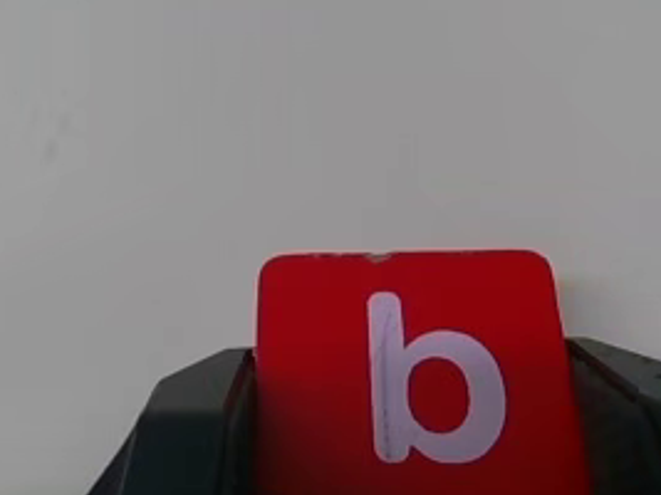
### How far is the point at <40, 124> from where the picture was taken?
Around 13.2 cm.

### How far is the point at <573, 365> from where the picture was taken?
Around 9.5 cm.

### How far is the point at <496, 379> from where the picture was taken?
Around 9.3 cm.

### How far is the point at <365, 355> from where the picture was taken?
Around 9.4 cm.

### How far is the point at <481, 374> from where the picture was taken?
Around 9.3 cm.

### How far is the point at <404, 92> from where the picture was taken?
Around 13.9 cm.

